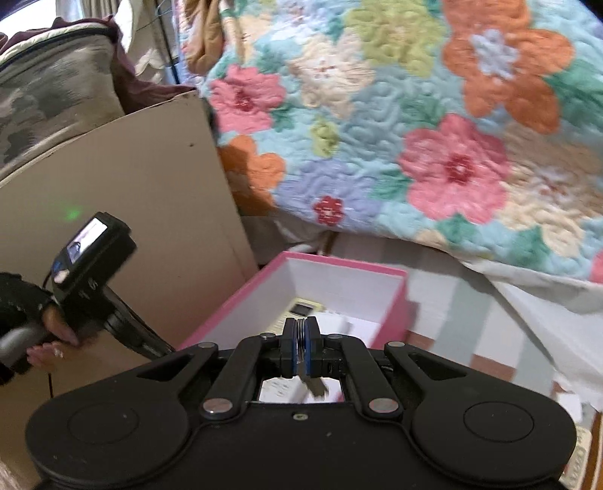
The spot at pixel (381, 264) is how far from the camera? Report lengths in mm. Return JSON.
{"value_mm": 440}

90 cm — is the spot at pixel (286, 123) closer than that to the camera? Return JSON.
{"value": true}

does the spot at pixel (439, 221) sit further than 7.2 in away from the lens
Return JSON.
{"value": true}

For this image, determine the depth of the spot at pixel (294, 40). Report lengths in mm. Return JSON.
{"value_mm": 335}

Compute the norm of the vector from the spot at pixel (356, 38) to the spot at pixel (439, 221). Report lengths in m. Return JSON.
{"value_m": 0.270}

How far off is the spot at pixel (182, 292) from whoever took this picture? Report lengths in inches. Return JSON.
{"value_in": 14.6}

